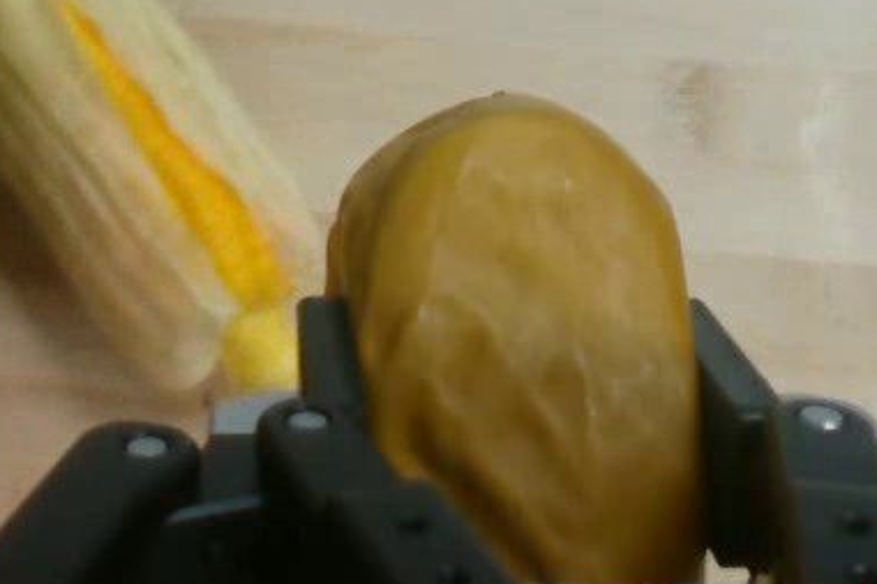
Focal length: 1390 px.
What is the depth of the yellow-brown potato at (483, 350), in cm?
15.9
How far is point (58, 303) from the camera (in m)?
0.342
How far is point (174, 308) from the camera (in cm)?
29.2
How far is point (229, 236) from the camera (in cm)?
29.2
